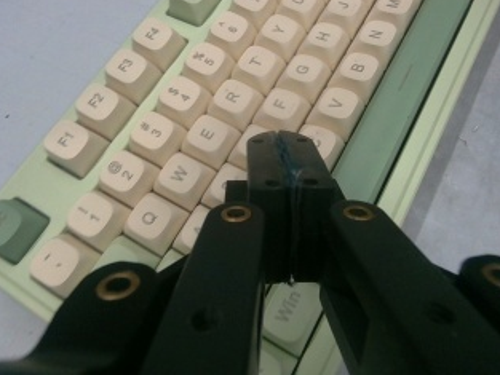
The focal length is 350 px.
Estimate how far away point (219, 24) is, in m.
0.147
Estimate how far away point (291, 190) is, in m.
0.085
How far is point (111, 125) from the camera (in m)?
0.137
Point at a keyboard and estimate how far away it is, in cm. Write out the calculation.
Location: (150, 128)
Edge pixels: (5, 184), (476, 54)
Apparent size = sqrt((476 - 5)**2 + (184 - 54)**2) = 489 px
Real size ~ 19.9 cm
Depth = focal length * real size / apparent size = 350 * 19.9 / 489 = 14.2 cm
